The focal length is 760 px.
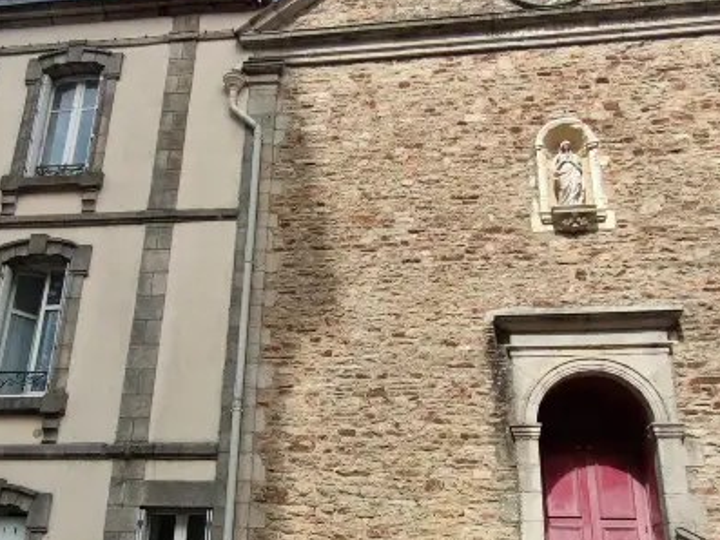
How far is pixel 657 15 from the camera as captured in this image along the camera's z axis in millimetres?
8497

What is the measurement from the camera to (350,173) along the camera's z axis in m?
8.41

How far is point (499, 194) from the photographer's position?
799cm

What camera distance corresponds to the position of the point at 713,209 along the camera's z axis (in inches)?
297

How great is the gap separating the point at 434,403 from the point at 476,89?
360 cm

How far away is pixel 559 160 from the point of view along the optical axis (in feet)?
26.1

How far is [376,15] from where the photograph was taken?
30.2ft

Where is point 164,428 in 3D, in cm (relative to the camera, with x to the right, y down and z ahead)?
(-194, 159, 749)

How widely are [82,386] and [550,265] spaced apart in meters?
4.90

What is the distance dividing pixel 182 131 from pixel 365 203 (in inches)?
95.7

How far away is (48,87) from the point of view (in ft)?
32.0

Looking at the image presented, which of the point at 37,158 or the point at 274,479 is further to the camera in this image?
the point at 37,158

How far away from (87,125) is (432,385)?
544 cm

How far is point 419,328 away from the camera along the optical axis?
294 inches

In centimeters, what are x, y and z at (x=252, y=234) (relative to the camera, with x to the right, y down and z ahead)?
(-112, -35, 813)

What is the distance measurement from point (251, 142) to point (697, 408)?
542 cm

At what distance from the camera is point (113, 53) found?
31.8 ft

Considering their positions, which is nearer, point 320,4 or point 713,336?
point 713,336

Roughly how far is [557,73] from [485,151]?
48.4 inches

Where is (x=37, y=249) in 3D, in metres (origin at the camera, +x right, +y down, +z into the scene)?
(-3.58, -0.20, 8.58)
